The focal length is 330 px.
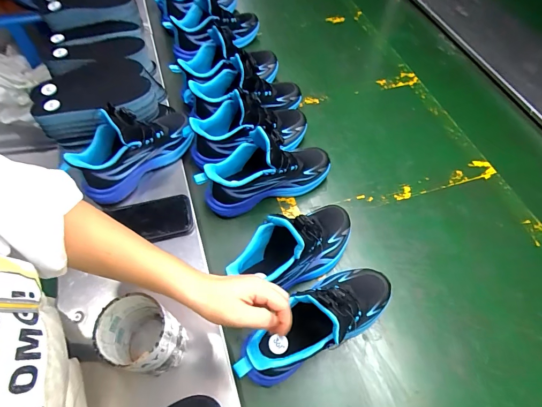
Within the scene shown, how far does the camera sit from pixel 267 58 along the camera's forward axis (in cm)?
80.0

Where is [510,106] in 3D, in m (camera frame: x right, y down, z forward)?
(0.581, -0.234, 0.805)

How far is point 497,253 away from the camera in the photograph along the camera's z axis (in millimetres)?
581

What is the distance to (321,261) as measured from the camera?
53.5 centimetres

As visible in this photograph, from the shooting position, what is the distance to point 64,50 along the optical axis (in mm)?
713

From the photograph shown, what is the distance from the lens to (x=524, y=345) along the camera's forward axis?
0.507 meters

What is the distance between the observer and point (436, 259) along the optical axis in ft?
1.879

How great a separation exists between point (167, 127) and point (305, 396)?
0.515 metres

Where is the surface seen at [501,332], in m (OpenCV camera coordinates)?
(0.359, 0.202, 0.518)

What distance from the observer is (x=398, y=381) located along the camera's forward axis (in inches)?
19.11

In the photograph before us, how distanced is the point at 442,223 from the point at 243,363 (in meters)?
0.438

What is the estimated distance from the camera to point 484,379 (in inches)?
19.23

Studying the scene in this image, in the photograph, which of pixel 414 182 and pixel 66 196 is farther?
pixel 414 182

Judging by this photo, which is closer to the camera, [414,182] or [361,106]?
[414,182]

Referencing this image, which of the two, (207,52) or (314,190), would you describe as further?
(207,52)

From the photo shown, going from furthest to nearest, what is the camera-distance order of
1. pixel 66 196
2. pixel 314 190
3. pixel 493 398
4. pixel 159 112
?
pixel 159 112 → pixel 314 190 → pixel 493 398 → pixel 66 196

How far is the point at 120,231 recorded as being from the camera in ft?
1.195

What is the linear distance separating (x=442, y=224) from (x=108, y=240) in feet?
1.809

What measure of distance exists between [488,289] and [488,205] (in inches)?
6.69

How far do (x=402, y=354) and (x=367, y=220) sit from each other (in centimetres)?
23.0

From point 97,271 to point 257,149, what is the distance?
1.103 ft

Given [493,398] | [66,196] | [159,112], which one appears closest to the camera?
[66,196]

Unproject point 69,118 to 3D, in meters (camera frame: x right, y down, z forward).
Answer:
(-0.376, -0.159, 0.621)
